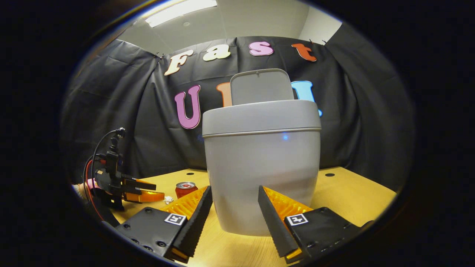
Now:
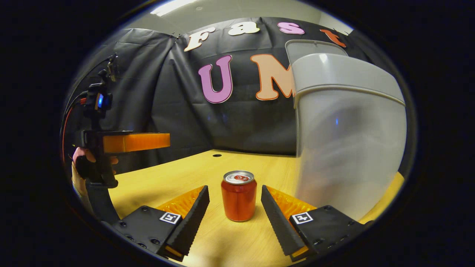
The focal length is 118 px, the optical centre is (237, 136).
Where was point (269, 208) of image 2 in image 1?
on the gripper
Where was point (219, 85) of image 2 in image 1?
[190, 113]
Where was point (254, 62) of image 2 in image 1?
[219, 91]
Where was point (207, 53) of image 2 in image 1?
[183, 80]
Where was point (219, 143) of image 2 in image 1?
[193, 163]
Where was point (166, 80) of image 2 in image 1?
[147, 103]
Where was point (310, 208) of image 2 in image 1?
on the gripper
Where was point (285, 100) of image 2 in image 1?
hidden
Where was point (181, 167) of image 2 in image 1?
[158, 182]
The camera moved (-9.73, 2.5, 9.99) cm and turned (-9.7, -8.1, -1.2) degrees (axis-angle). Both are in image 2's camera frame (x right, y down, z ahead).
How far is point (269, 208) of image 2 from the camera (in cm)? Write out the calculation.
In image 1: it moves with the camera, so can't triangulate
Depth ≈ 9.7 cm
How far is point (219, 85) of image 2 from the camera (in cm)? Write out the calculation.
In image 1: (190, 113)
Lens distortion: too large to triangulate
Depth ≈ 61.3 cm
